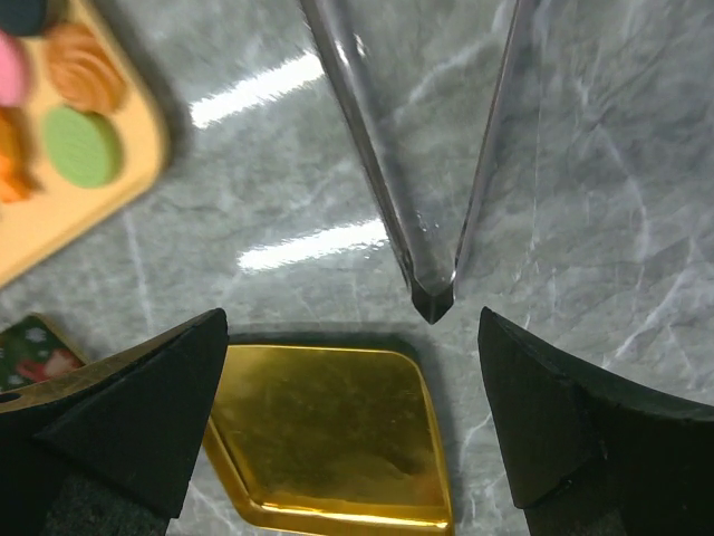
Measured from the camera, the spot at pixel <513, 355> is 11.2 cm away.
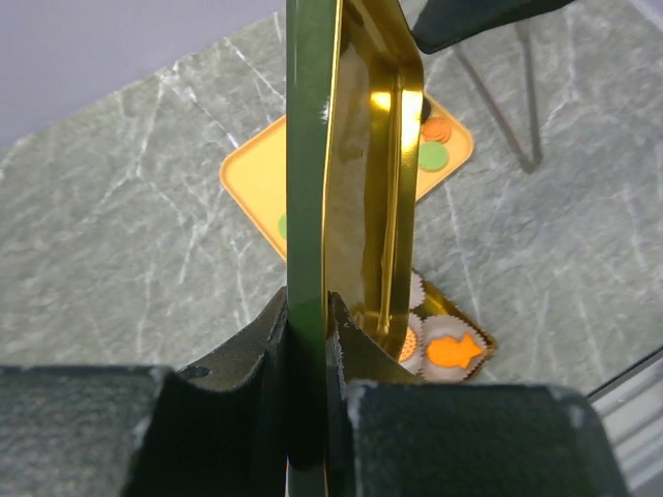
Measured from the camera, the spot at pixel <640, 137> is 55.3 cm away.
